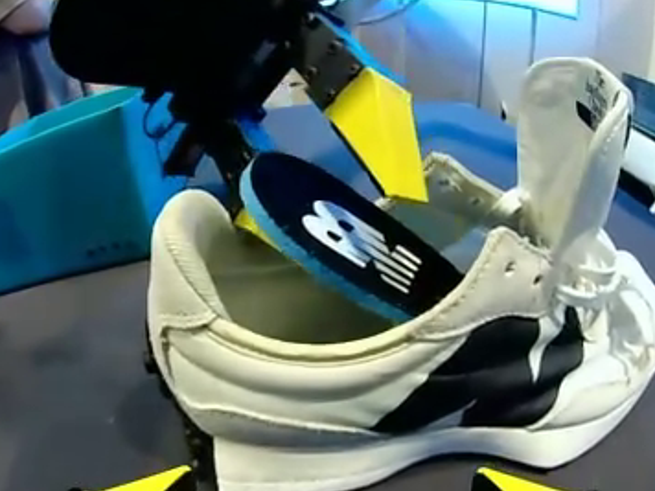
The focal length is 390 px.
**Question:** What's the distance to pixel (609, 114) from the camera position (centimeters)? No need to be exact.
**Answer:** 9 centimeters

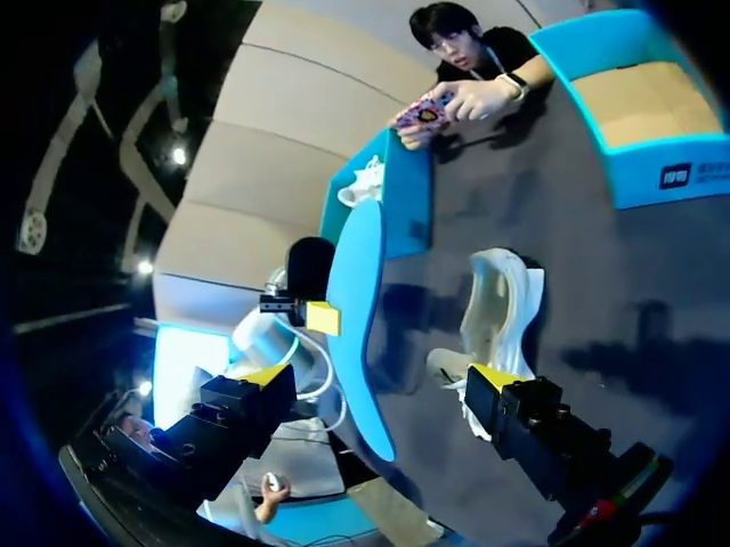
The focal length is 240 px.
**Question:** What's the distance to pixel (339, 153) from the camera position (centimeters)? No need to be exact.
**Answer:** 219 centimeters

